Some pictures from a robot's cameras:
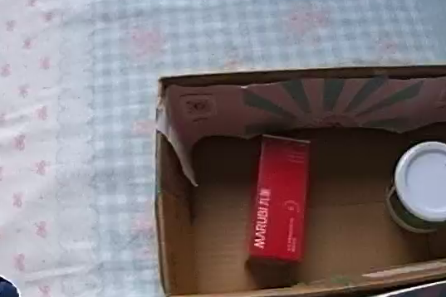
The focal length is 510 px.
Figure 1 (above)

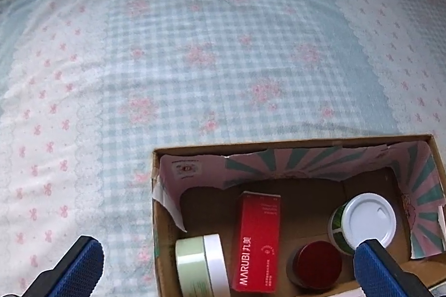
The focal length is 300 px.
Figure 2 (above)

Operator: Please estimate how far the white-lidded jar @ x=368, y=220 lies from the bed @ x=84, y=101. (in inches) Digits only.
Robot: 15.6
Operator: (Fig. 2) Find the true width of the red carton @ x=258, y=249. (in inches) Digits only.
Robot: 1.7
